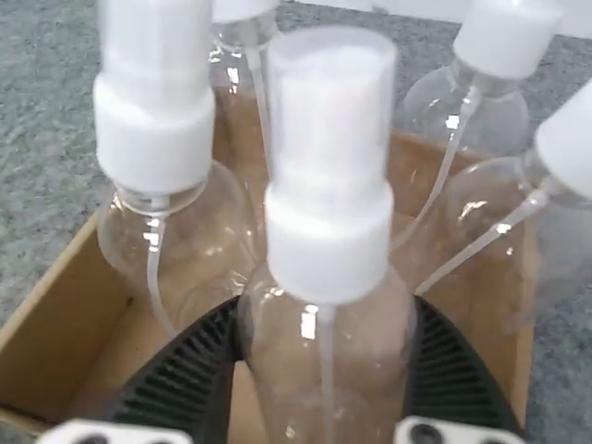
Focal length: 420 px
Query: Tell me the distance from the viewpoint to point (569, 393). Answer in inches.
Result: The depth is 6.7in.
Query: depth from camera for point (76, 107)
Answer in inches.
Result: I'd say 9.8in.
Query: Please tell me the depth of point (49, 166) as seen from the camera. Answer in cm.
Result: Somewhere near 22.3cm.
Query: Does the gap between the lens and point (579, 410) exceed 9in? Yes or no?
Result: no
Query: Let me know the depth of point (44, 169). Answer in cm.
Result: 22.2cm or so.
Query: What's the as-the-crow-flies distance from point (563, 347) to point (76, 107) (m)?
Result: approx 0.284m
